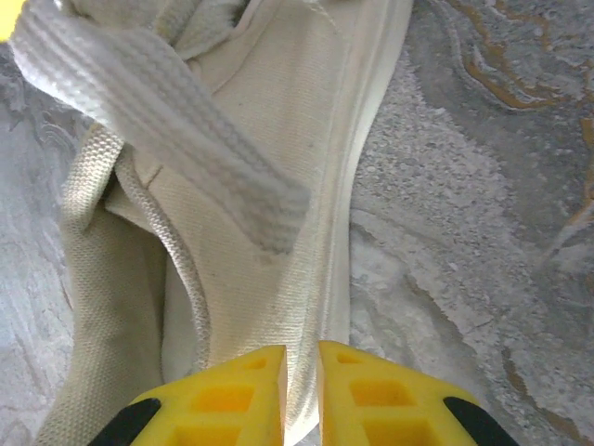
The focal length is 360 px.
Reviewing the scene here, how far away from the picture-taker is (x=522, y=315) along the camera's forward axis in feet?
0.405

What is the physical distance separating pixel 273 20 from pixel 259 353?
0.141m

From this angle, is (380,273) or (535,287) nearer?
(535,287)

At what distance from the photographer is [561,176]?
120 millimetres

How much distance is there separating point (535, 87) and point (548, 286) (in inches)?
2.69

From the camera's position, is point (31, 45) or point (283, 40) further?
point (283, 40)

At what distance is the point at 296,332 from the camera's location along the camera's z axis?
0.439 ft

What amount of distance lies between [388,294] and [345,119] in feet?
0.236

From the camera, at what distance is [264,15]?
160mm

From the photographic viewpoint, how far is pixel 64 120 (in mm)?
227

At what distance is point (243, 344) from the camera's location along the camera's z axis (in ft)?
0.417

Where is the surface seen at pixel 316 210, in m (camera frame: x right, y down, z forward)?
(0.007, -0.005, 0.145)

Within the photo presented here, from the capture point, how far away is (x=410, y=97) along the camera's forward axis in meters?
0.141

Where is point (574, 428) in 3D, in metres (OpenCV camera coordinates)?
(0.090, 0.066, 0.116)

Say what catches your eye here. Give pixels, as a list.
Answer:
- lace strand (159,130)

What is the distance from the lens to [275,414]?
69mm

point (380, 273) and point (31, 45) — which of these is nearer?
point (31, 45)

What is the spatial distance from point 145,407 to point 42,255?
0.219 m
